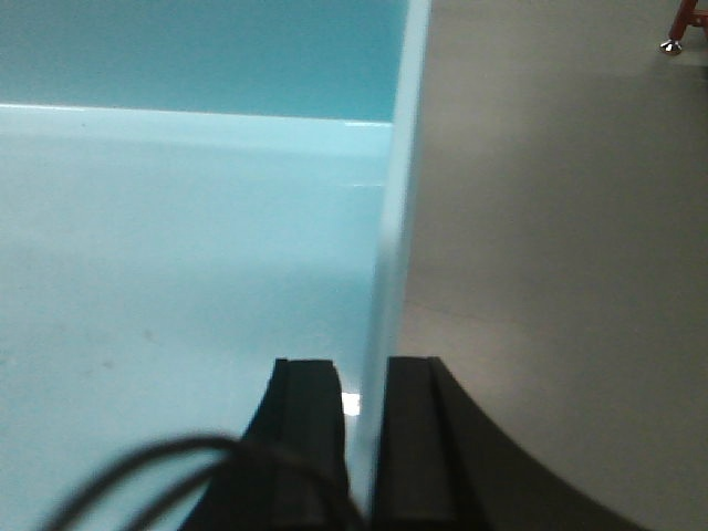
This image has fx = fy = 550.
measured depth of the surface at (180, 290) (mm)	208
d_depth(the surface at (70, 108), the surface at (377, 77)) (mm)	34
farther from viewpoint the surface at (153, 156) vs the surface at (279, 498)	surface at (153, 156)
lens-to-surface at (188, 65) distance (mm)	201
